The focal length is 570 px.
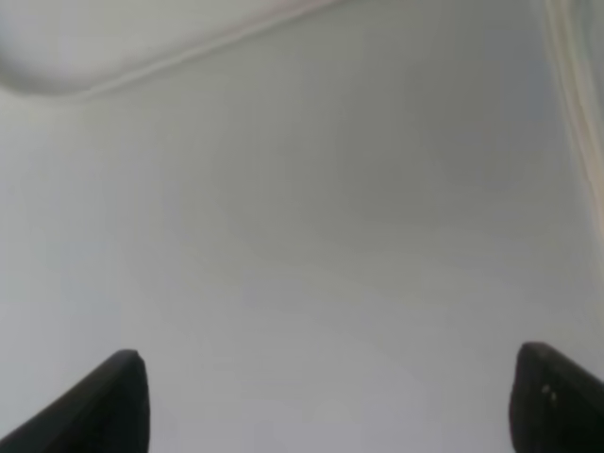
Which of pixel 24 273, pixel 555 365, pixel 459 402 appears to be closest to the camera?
pixel 555 365

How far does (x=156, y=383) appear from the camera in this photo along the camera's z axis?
0.662ft

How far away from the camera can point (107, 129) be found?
0.187 metres

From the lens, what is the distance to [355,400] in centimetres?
23.2

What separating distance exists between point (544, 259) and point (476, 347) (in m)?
0.054

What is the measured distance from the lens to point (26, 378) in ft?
0.610

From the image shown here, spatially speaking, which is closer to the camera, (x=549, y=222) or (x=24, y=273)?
(x=24, y=273)

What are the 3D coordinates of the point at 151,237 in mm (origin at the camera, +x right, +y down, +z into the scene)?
(-51, 4, 197)

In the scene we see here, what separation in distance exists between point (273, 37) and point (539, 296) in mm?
169

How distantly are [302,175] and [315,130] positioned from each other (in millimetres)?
18

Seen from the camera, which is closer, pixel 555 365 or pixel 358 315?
pixel 555 365

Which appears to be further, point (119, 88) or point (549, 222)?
point (549, 222)

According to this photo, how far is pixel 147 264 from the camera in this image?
0.197 m

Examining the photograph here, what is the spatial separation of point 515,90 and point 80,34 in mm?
181

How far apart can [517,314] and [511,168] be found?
0.067 meters

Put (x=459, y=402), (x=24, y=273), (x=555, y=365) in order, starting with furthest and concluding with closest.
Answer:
(x=459, y=402) → (x=24, y=273) → (x=555, y=365)

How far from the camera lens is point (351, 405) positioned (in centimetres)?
23.2

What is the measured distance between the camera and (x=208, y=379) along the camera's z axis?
0.684ft

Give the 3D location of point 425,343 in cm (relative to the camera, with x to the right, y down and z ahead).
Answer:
(5.2, 5.0, 24.3)

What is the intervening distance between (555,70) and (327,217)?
0.437 ft

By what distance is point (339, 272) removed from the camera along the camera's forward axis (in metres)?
0.225

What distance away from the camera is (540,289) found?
269 mm

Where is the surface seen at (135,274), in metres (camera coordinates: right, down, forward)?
(-0.056, 0.017, 0.196)
